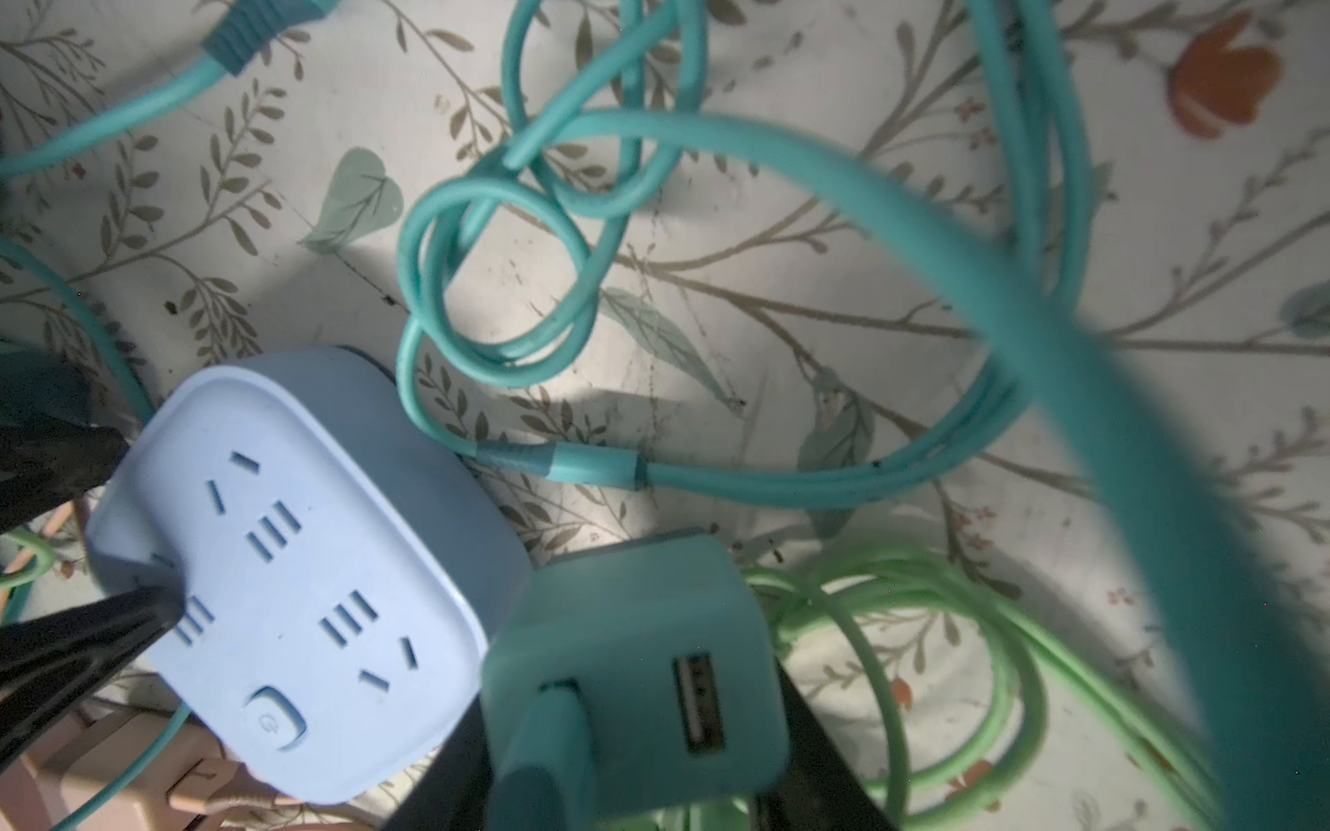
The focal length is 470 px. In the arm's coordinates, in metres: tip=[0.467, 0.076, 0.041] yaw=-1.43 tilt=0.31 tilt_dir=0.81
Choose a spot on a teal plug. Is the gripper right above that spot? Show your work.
Teal plug: at (579, 711)
Spot straight below the gripper: (660, 580)
Error right in the picture ≈ -0.001 m
Error up in the picture ≈ 0.019 m, ignoring height (the point only appears below the landing spot because of the viewpoint)
Picture right, in the arm's axes = (cos(yaw), sin(yaw)) = (cos(-1.43), sin(-1.43)) = (0.140, -0.990)
Picture up, in the arm's axes = (-sin(yaw), cos(yaw)) = (0.990, 0.140)
Move = error right × picture right + error up × picture up = -0.001 × (0.140, -0.990) + 0.019 × (0.990, 0.140) = (0.019, 0.004) m
New position = tip + move = (0.467, 0.076) + (0.019, 0.004) = (0.486, 0.080) m
Length of the move = √(0.019² + 0.004²) = 0.019 m
Lined up (within 0.02 m)? 0.019 < 0.02, so yes
